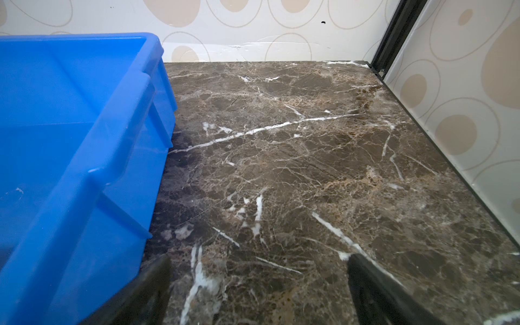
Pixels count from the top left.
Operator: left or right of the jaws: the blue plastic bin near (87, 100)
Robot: Should be left.
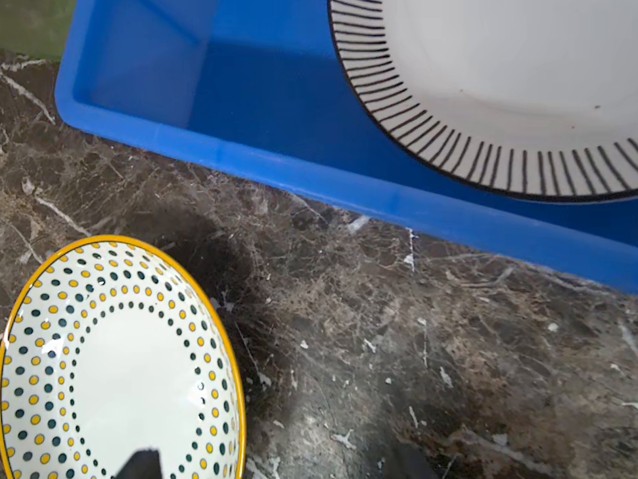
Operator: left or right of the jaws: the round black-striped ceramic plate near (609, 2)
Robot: Should be right.
